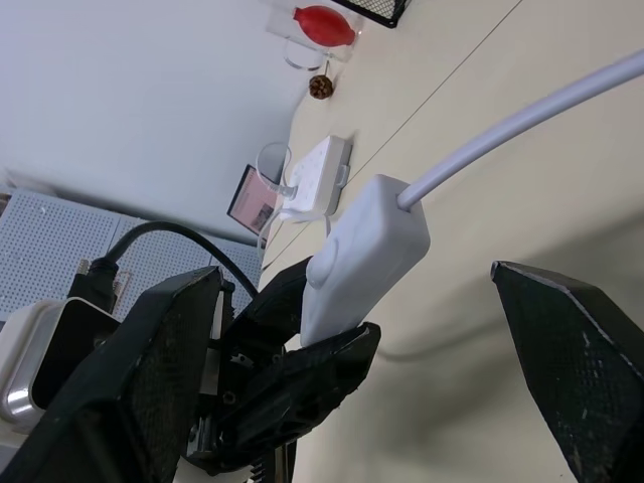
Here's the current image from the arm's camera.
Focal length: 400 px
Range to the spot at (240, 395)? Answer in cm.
15.0 cm
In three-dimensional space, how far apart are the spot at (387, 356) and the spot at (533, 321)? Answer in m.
0.165 m
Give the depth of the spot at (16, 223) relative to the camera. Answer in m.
1.056 m
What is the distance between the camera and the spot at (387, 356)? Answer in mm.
239 mm
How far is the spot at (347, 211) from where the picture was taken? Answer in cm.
10.7 cm
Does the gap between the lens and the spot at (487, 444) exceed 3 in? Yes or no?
yes
